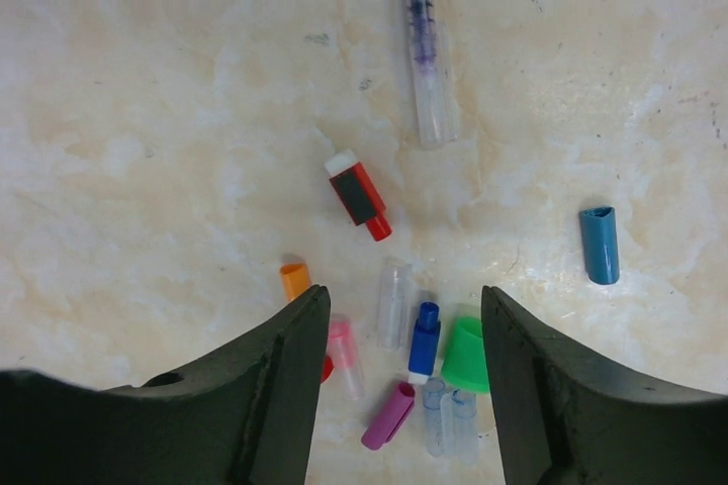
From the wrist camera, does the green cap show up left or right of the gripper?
From the hand's current position, the green cap is to the right.

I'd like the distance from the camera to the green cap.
The picture puts the green cap at a depth of 19.9 cm.

